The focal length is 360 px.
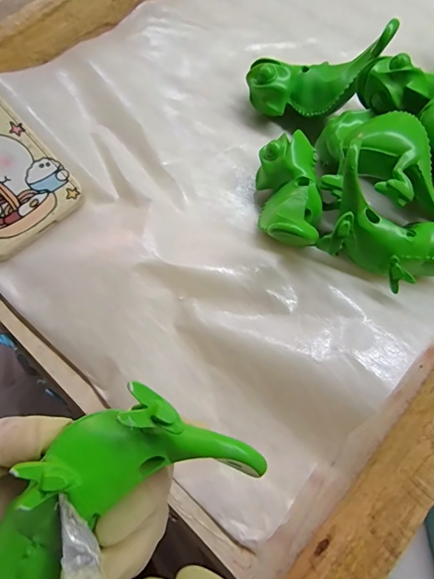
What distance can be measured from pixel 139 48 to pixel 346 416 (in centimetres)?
32.4

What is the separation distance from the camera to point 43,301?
0.222 meters

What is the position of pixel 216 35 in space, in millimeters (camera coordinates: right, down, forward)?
(-1, -219, 313)

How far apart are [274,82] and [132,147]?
0.112 meters

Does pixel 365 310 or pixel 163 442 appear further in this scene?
pixel 365 310

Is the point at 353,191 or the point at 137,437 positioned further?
the point at 353,191

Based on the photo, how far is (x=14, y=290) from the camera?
230mm

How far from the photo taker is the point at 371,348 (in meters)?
0.188

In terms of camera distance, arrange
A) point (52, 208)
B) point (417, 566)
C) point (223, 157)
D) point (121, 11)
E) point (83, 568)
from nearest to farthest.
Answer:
point (83, 568) → point (417, 566) → point (52, 208) → point (223, 157) → point (121, 11)

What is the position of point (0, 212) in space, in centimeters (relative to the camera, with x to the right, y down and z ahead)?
(-14.0, -5.0, 23.5)

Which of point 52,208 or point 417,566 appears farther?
point 52,208

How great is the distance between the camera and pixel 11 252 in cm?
23.7

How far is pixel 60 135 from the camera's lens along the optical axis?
0.872 feet

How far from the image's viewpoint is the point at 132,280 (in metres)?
0.208

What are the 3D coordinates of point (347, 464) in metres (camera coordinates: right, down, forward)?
(0.071, 0.095, 0.198)

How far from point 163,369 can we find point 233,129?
19.0cm

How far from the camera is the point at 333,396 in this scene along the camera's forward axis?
0.602 feet

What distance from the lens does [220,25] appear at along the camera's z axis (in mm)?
319

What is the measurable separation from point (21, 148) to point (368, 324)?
245mm

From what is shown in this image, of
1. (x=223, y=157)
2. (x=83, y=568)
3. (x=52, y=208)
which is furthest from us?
(x=223, y=157)

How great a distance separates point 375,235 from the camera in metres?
0.201

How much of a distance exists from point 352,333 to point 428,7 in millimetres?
326

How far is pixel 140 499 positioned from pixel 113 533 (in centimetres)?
1.3
